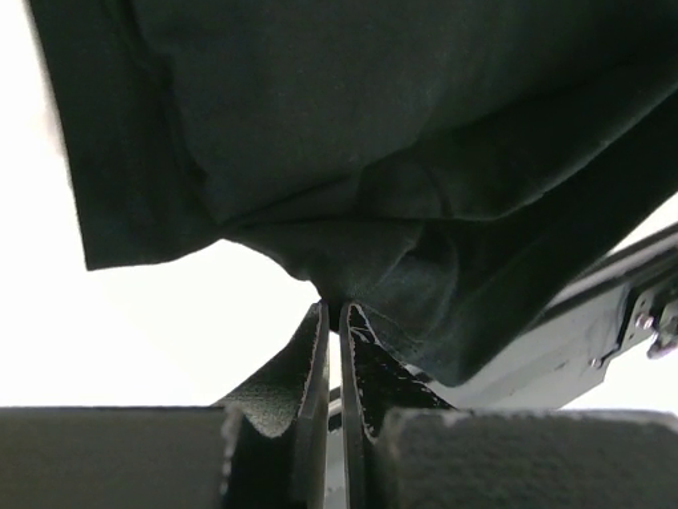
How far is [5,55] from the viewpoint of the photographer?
0.505 ft

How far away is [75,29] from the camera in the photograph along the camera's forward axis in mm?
146

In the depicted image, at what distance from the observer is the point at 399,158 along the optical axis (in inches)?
7.74

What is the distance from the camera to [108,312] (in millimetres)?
215

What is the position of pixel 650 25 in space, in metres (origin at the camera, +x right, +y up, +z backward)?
(0.135, 0.099, -0.223)

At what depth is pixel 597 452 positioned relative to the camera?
31 millimetres

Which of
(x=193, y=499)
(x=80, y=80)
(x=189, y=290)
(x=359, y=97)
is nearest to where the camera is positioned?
(x=193, y=499)

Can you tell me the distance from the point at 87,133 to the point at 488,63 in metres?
0.144

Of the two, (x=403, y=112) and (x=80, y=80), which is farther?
(x=403, y=112)

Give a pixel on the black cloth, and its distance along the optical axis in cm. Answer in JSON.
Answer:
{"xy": [378, 125], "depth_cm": 18.0}

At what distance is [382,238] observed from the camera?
7.16 inches

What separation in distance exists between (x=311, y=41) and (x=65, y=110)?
7.8 cm

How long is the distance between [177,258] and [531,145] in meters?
0.143

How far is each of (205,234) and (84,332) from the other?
7.8 cm

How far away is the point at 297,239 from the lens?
0.174 meters

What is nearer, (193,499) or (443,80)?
(193,499)

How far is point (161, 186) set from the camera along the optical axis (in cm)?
17.2

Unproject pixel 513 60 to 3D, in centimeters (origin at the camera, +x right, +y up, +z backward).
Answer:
(6.8, 7.5, -20.2)
